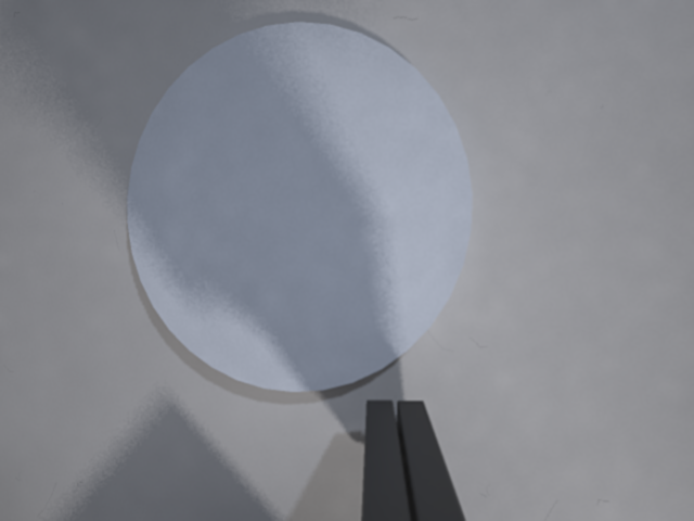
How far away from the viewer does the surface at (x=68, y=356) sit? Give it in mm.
125 mm
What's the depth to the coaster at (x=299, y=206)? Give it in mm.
100 mm
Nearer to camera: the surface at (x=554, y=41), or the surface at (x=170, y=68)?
the surface at (x=554, y=41)
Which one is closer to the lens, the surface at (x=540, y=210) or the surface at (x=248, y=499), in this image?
the surface at (x=540, y=210)
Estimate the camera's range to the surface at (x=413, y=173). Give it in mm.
93 mm
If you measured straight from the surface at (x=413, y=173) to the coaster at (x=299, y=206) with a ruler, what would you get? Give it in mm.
31 mm
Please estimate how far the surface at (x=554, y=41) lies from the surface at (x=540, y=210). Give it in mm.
39 mm
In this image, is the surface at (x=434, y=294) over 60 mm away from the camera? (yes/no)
yes
